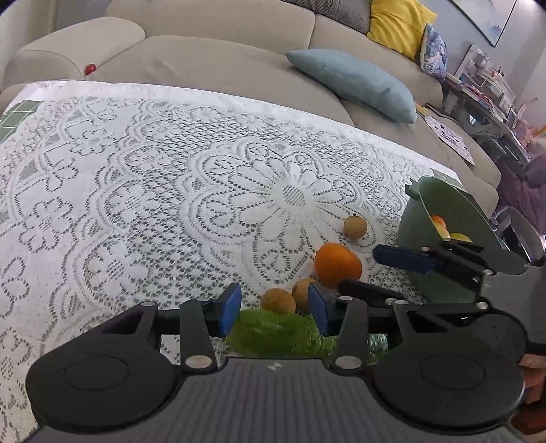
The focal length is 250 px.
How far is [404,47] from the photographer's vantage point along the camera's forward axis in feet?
3.353

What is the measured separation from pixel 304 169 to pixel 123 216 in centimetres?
24.0

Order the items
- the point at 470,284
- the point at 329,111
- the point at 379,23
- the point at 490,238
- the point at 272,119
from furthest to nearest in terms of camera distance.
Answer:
the point at 379,23
the point at 329,111
the point at 272,119
the point at 490,238
the point at 470,284

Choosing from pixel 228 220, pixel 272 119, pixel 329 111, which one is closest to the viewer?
pixel 228 220

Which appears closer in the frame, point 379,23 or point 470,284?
point 470,284

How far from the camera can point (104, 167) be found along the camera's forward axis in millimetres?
231

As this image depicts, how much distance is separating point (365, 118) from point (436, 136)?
1.426 ft

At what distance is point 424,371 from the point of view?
0.047 meters

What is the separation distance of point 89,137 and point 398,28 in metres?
1.493

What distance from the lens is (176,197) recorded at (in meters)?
0.241

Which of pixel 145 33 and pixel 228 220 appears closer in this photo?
pixel 228 220

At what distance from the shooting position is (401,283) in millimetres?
264

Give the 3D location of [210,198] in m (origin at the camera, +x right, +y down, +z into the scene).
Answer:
(-0.066, -0.030, 0.255)

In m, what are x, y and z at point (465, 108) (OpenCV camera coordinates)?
(1.332, -0.826, 1.254)

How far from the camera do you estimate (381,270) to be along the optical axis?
266 mm

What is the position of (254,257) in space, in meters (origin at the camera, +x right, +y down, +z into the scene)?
(-0.017, 0.027, 0.227)

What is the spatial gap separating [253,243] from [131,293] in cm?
11.8

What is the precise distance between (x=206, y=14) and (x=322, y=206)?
3.505 feet

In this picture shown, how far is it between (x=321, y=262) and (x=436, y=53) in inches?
63.35

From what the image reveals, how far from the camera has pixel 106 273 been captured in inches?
6.59

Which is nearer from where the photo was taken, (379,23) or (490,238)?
(490,238)

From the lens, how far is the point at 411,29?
0.946 meters

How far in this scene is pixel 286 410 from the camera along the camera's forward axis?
1.64 inches
